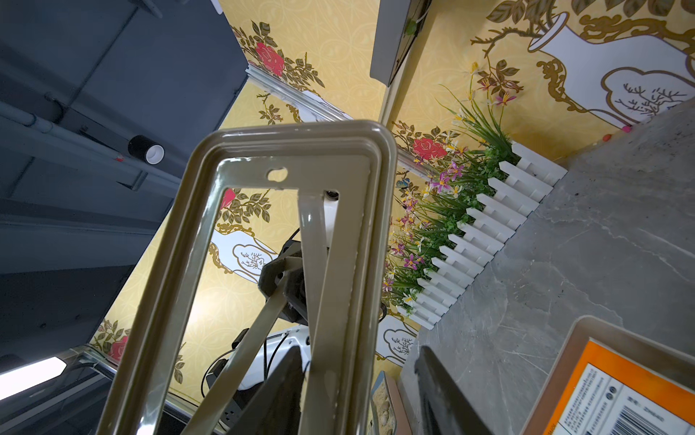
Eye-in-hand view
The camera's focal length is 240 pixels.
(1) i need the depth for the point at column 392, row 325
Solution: The depth is 78.6 cm.
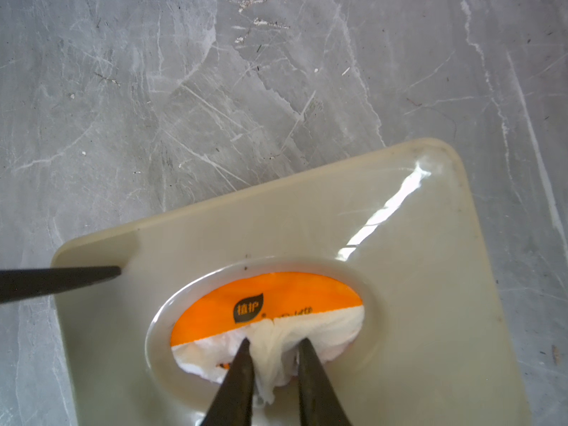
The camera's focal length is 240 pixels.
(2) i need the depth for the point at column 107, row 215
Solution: The depth is 20.5 cm.
